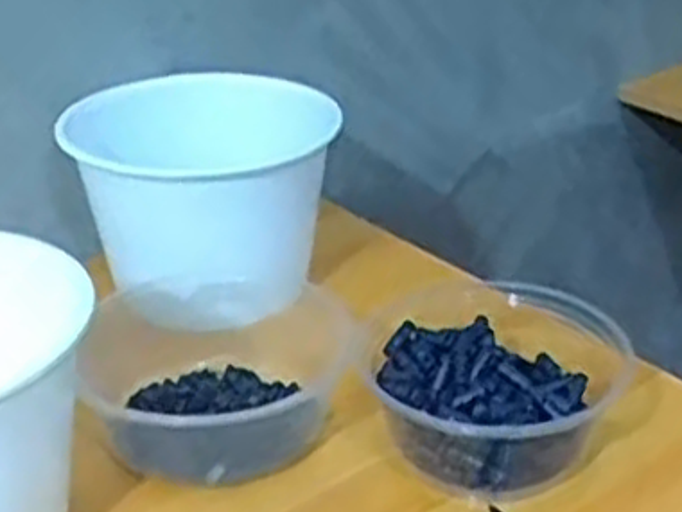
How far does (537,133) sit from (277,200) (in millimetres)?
354

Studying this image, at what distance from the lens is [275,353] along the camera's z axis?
635mm

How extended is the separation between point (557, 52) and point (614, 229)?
22.9 cm

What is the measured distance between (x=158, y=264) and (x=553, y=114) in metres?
0.399

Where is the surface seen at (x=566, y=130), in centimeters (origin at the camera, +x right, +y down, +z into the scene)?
(18.5, -10.3, 91.9)

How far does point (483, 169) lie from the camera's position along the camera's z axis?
90.0 cm

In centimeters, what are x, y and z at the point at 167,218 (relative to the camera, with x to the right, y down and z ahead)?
(-9.3, -2.0, 61.9)

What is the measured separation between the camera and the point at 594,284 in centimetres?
104.4

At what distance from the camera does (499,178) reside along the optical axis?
91.5cm

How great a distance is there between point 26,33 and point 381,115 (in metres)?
0.266

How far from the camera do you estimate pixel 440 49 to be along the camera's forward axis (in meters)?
0.827

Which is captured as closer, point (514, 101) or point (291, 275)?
point (291, 275)

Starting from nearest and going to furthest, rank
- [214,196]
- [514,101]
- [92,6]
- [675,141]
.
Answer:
[214,196]
[92,6]
[514,101]
[675,141]

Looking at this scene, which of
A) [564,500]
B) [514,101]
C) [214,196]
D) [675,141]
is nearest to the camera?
[564,500]

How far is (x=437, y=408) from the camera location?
516 millimetres

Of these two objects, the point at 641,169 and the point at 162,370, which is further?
the point at 641,169

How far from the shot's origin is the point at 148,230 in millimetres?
628

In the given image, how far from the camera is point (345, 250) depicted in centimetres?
71.1

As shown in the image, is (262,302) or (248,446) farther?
(262,302)

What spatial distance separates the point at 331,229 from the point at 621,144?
369 millimetres

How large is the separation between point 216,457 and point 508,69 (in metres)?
0.438

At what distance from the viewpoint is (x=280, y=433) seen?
1.844 feet

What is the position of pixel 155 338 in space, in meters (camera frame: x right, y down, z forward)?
(-0.106, 0.047, 0.663)
